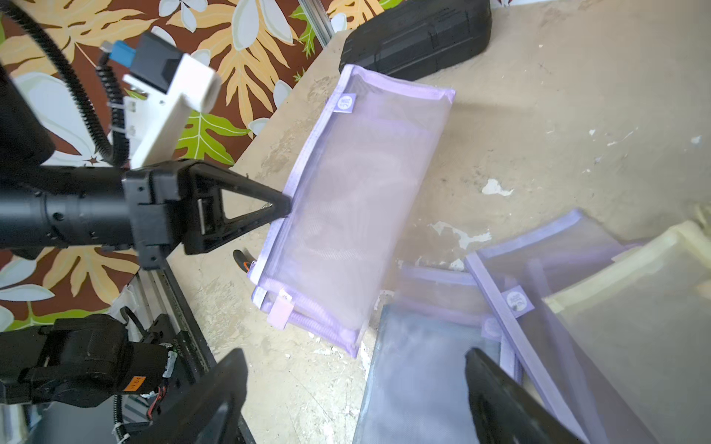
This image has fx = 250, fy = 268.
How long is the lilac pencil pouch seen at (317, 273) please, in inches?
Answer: Roughly 9.2 in
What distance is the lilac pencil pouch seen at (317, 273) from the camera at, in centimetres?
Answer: Roughly 22.6 cm
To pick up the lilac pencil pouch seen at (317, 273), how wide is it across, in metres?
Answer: Roughly 0.113 m
